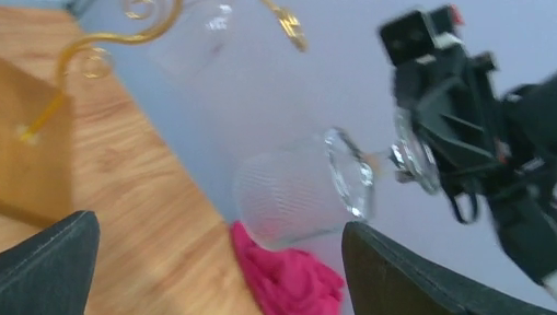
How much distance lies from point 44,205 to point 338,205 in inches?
13.10

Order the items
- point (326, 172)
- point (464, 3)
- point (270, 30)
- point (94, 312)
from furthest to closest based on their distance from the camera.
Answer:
point (270, 30) > point (464, 3) > point (94, 312) > point (326, 172)

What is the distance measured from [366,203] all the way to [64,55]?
0.335 meters

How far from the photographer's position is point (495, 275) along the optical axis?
2.563 ft

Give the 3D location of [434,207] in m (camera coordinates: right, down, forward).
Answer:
(0.243, 0.079, 0.778)

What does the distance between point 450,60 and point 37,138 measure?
1.414 ft

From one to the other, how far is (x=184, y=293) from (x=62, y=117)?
0.274 m

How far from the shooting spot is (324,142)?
0.294 m

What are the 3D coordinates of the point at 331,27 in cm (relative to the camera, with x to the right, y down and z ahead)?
(7.8, -20.0, 74.9)

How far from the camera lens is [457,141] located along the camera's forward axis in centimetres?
33.0

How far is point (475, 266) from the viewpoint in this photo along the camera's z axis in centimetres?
78.4

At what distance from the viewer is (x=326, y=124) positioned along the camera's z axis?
2.577 feet

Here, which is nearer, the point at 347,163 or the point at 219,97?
the point at 347,163

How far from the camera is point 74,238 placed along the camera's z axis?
12.2cm

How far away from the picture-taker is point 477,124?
357 mm

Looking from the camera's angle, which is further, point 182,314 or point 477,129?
point 182,314

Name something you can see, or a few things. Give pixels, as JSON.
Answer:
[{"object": "glass", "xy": [296, 188]}]

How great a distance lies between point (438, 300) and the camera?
0.087 m
